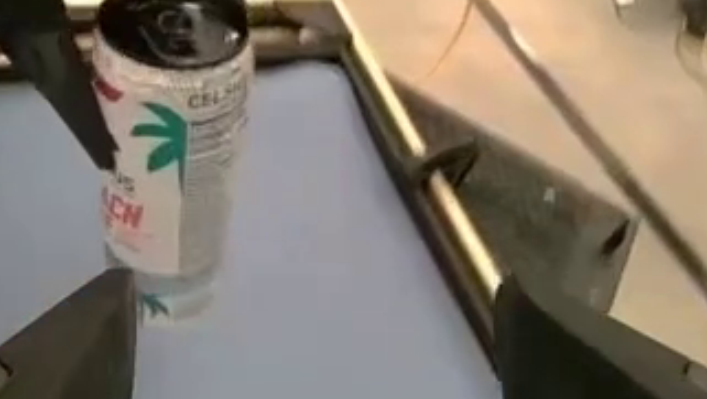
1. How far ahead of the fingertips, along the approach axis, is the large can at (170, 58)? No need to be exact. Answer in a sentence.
The approach-axis offset between the TCP and the large can at (170, 58) is 15 centimetres.
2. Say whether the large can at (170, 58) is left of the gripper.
Yes
